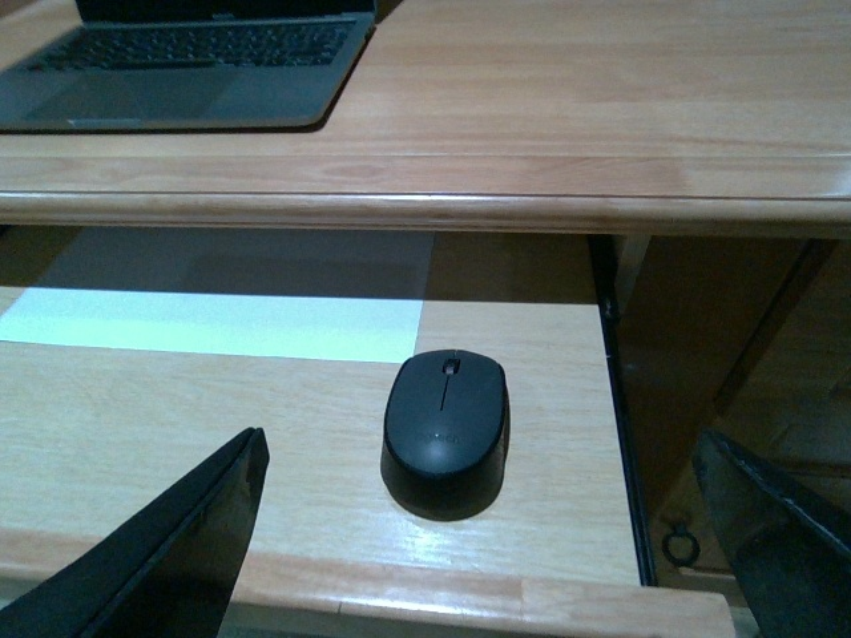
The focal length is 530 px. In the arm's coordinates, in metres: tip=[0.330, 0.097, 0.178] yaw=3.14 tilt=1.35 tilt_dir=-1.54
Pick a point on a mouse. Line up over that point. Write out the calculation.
Mouse: pixel (447, 415)
Where the gripper would land: below the picture
Gap right in the picture: about -0.014 m
Gap up in the picture: about 0.100 m
Picture right, in the arm's axes = (cos(yaw), sin(yaw)) = (cos(3.14), sin(3.14)) = (-1.000, 0.002)
Picture up, in the arm's axes = (-sin(yaw), cos(yaw)) = (-0.002, -1.000)
Move = gap right * picture right + gap up * picture up = -0.014 * (-1.000, 0.002) + 0.100 * (-0.002, -1.000) = (0.014, -0.100) m
New position = tip + move = (0.330, 0.097) + (0.014, -0.100) = (0.344, -0.003) m
Length of the move = sqrt(0.014^2 + (-0.100)^2) = 0.101 m
Lined up before the move (within 0.02 m)? 0.101 >= 0.02, so no
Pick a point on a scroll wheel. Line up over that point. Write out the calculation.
Scroll wheel: pixel (450, 366)
Where the gripper would land: below the picture
Gap right in the picture: about -0.012 m
Gap up in the picture: about 0.134 m
Picture right, in the arm's axes = (cos(yaw), sin(yaw)) = (cos(3.14), sin(3.14)) = (-1.000, 0.002)
Picture up, in the arm's axes = (-sin(yaw), cos(yaw)) = (-0.002, -1.000)
Move = gap right * picture right + gap up * picture up = -0.012 * (-1.000, 0.002) + 0.134 * (-0.002, -1.000) = (0.012, -0.134) m
New position = tip + move = (0.330, 0.097) + (0.012, -0.134) = (0.342, -0.037) m
Length of the move = sqrt(0.012^2 + (-0.134)^2) = 0.135 m
Lined up before the move (within 0.02 m)? 0.135 >= 0.02, so no
